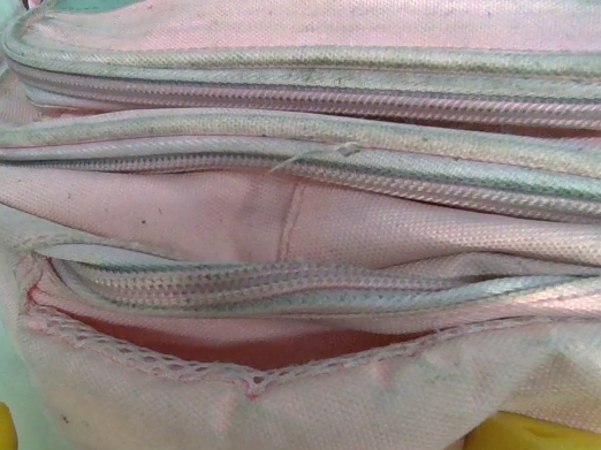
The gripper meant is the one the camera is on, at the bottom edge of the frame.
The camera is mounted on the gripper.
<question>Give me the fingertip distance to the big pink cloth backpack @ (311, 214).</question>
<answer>Distance is 1.9 inches.</answer>
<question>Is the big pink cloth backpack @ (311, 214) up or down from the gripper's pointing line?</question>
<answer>Go up.</answer>
